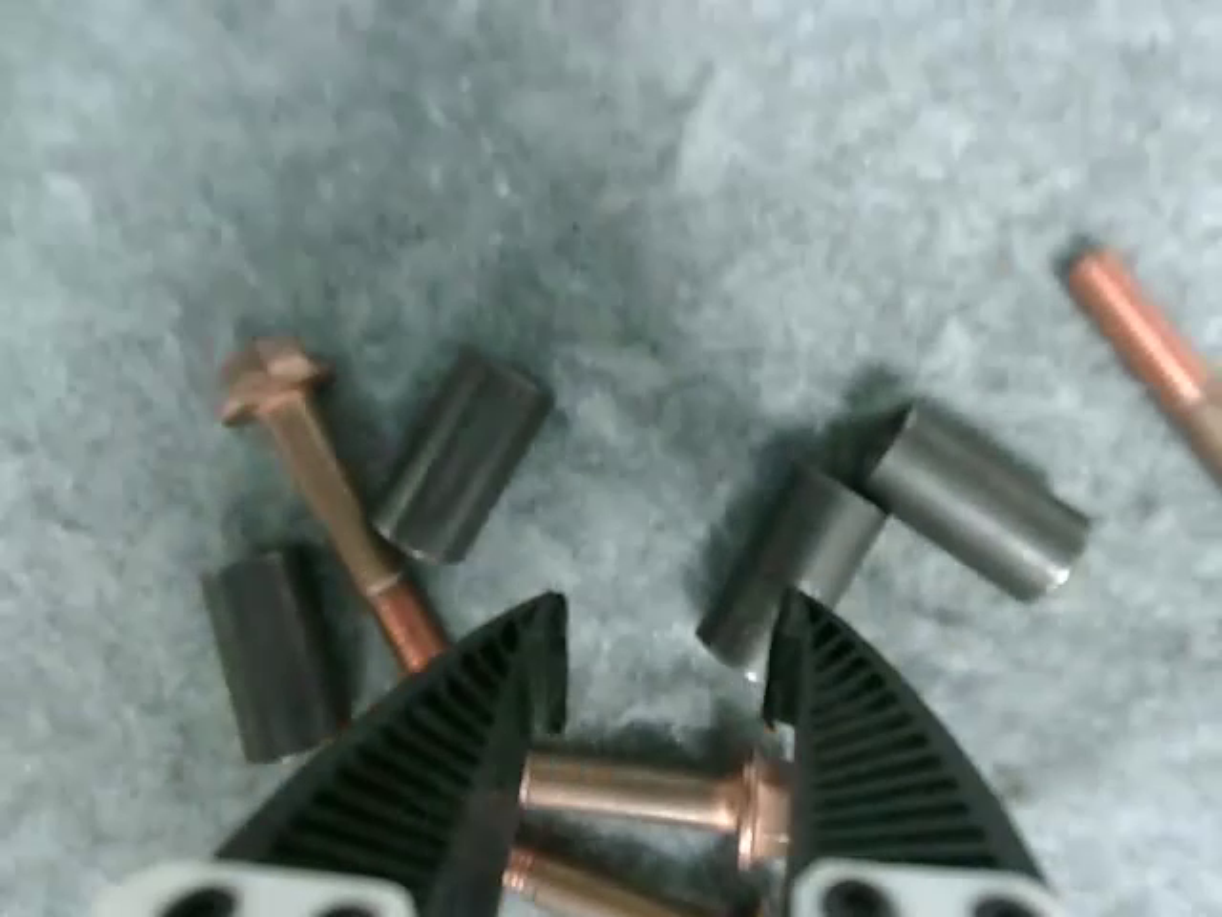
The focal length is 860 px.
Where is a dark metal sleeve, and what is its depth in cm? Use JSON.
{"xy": [482, 421], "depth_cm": 14.0}
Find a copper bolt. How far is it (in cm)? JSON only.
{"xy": [1159, 358], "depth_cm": 13.8}
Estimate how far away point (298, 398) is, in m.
0.145
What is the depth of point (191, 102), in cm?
15.5
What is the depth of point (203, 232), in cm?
15.5
